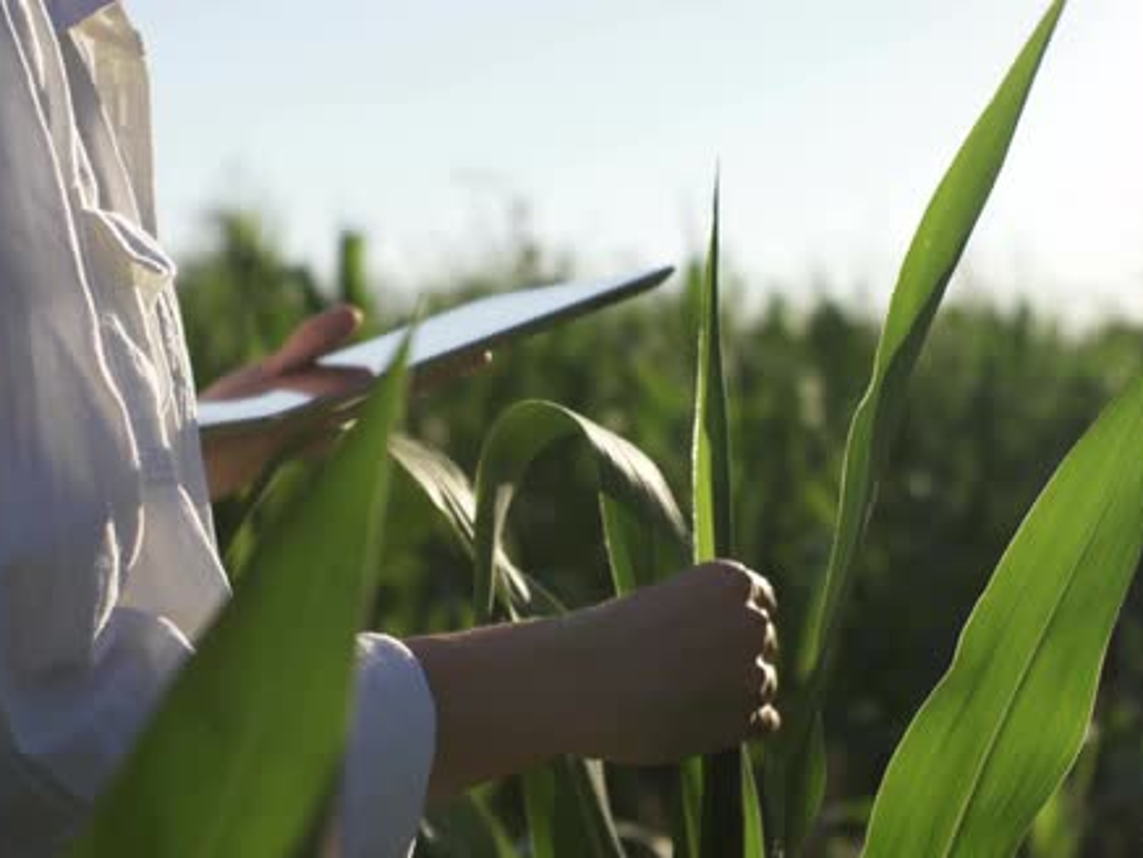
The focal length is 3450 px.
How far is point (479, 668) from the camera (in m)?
1.233
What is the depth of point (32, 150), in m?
1.189
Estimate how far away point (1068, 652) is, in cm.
129.3
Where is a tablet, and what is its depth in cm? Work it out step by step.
Position in the image: (435, 346)
Endpoints: (200, 425), (665, 268)
Apparent span = sqrt((665 - 200)**2 + (425 - 268)**2) = 491 px
Actual span ~ 22.0 cm
Distance from the camera = focal length * actual span / apparent span = 3450 * 22.0 / 491 = 154.6 cm
